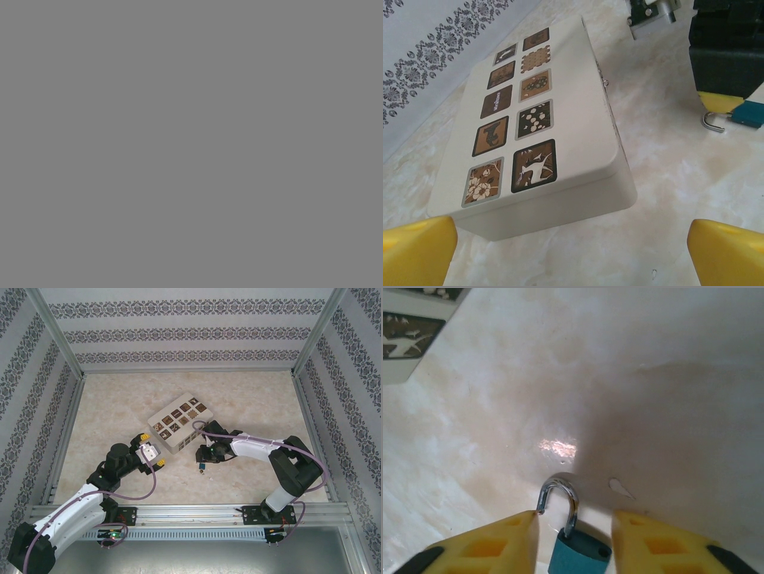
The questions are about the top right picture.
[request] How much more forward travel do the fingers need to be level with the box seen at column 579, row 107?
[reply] Roughly 125 millimetres.
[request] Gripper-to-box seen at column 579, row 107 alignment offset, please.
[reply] 7 millimetres right and 13 millimetres up, then it's aligned.
